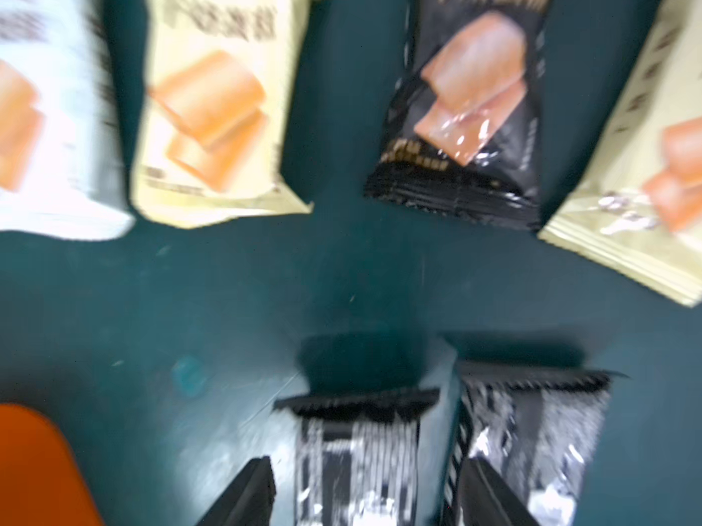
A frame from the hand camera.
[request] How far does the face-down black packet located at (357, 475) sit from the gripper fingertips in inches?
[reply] 0.6 inches
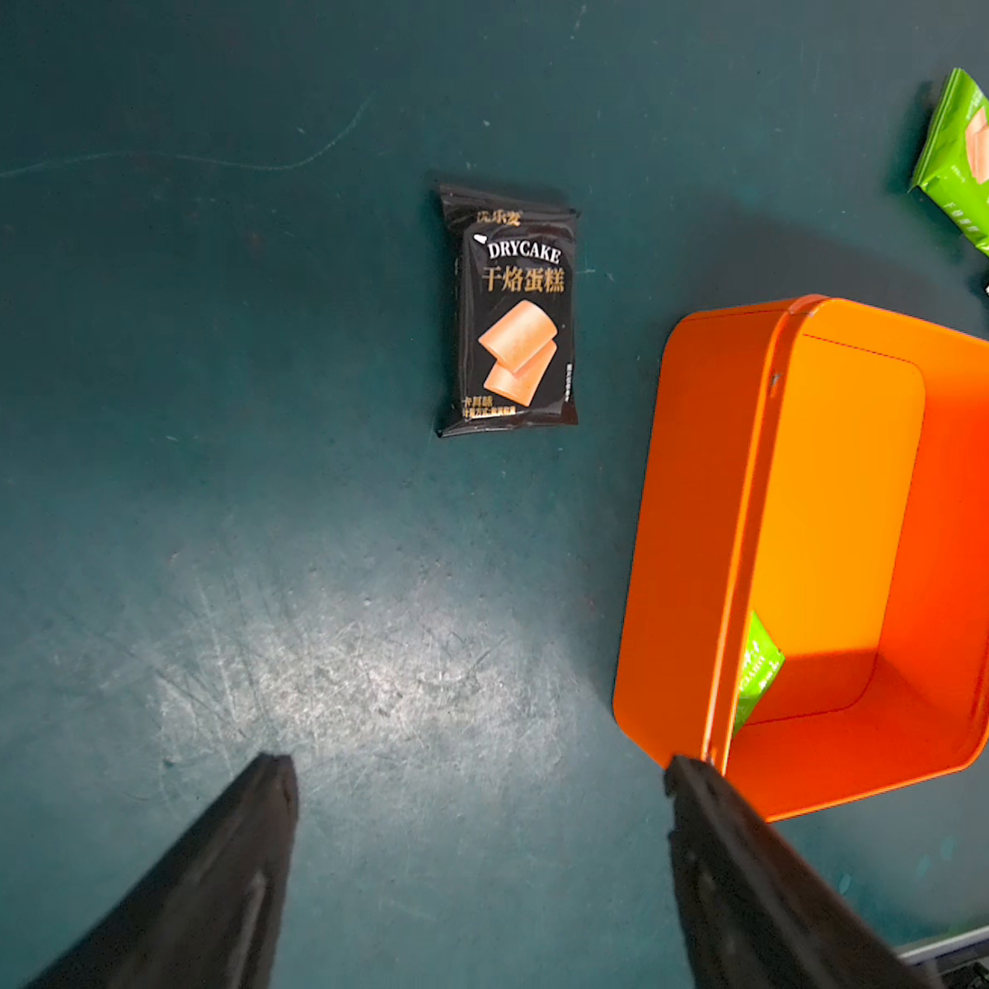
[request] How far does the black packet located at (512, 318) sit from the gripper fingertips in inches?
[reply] 5.3 inches
